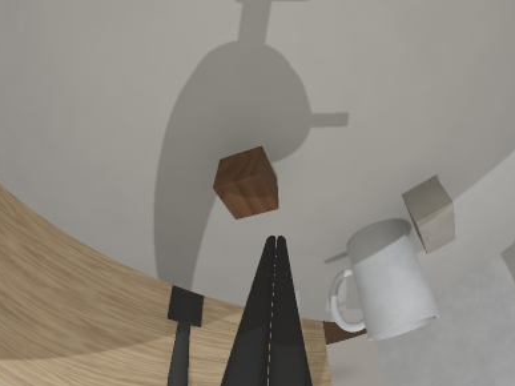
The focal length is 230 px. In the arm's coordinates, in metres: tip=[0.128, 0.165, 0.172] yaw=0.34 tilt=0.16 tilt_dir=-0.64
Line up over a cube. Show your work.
Cube: pixel (246, 184)
Going straight down, the gripper lands at: (273, 156)
Gap right in the image: about -0.016 m
Gap up in the image: about 0.005 m (as if seen from straight overhead; perspective puts the point's pixel below the landing spot)
Image right, in the arm's axes = (cos(yaw), sin(yaw)) = (cos(0.34), sin(0.34)) = (0.943, 0.333)
Image up, in the arm's axes = (-sin(yaw), cos(yaw)) = (-0.333, 0.943)
Move = gap right * image right + gap up * image up = -0.016 * (0.943, 0.333) + 0.005 * (-0.333, 0.943) = (-0.017, -0.001) m
Goal = tip + move = (0.128, 0.165) + (-0.017, -0.001) = (0.111, 0.164) m
Distance to move = sqrt((-0.017)^2 + (-0.001)^2) = 0.017 m
Lined up already (within 0.02 m)? 0.017 < 0.02, so yes
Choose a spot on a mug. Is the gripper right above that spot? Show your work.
Mug: pixel (385, 282)
Going straight down, the gripper lands at: (273, 156)
Gap right in the image: about 0.091 m
Gap up in the image: about -0.096 m
Image right, in the arm's axes = (cos(yaw), sin(yaw)) = (cos(0.34), sin(0.34)) = (0.943, 0.333)
Image up, in the arm's axes = (-sin(yaw), cos(yaw)) = (-0.333, 0.943)
Move = gap right * image right + gap up * image up = 0.091 * (0.943, 0.333) + (-0.096) * (-0.333, 0.943) = (0.118, -0.060) m
Goal = tip + move = (0.128, 0.165) + (0.118, -0.060) = (0.246, 0.105) m
Distance to move = sqrt(0.118^2 + (-0.060)^2) = 0.132 m
Lined up (within 0.02 m)? 0.132 >= 0.02, so no
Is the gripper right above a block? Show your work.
Block: pixel (431, 213)
Going straight down, the gripper lands at: (273, 156)
Gap right in the image: about 0.132 m
Gap up in the image: about -0.043 m
Image right, in the arm's axes = (cos(yaw), sin(yaw)) = (cos(0.34), sin(0.34)) = (0.943, 0.333)
Image up, in the arm's axes = (-sin(yaw), cos(yaw)) = (-0.333, 0.943)
Move = gap right * image right + gap up * image up = 0.132 * (0.943, 0.333) + (-0.043) * (-0.333, 0.943) = (0.139, 0.003) m
Goal = tip + move = (0.128, 0.165) + (0.139, 0.003) = (0.267, 0.168) m
Distance to move = sqrt(0.139^2 + 0.003^2) = 0.139 m
Lined up (within 0.02 m)? 0.139 >= 0.02, so no
